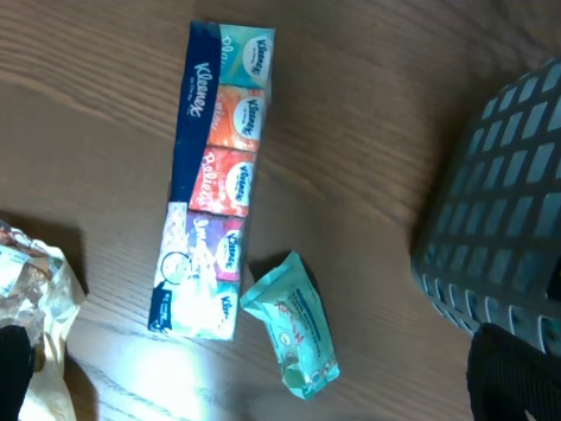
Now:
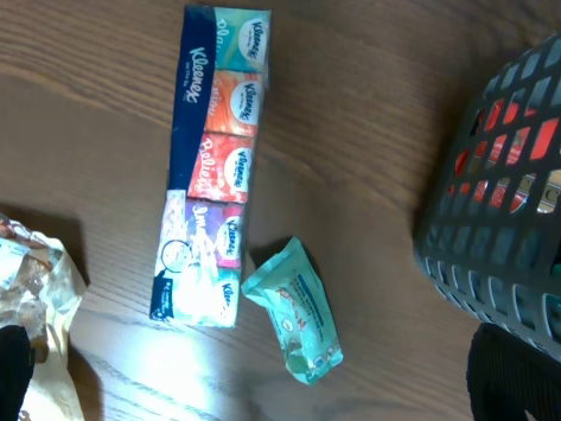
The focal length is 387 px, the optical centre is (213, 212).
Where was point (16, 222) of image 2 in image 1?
[16, 230]
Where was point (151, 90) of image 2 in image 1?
[154, 102]
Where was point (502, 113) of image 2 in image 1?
[500, 135]
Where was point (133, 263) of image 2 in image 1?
[132, 274]
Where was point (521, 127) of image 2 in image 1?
[518, 150]
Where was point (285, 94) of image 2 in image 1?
[287, 109]
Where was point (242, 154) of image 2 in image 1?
[244, 169]
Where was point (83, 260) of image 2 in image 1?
[83, 269]
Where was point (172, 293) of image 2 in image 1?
[171, 305]
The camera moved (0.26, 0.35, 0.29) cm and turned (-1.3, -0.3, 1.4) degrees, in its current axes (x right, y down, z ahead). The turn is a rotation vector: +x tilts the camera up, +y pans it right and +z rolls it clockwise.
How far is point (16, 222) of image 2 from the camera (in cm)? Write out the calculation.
Match in image 1: (16, 230)
Lens distortion: small
Without the rotation = (16, 230) rotated by (1.3, 0.3, -1.4) degrees = (19, 226)
Disparity in y = 226 − 222 = 4 px, too small to triangulate
Depth ≈ 35.9 cm
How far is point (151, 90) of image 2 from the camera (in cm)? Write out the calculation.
Match in image 1: (154, 102)
Lens distortion: small
Without the rotation = (154, 102) rotated by (1.3, 0.3, -1.4) degrees = (153, 94)
Disparity in y = 94 − 90 = 4 px, too small to triangulate
Depth ≈ 37.5 cm
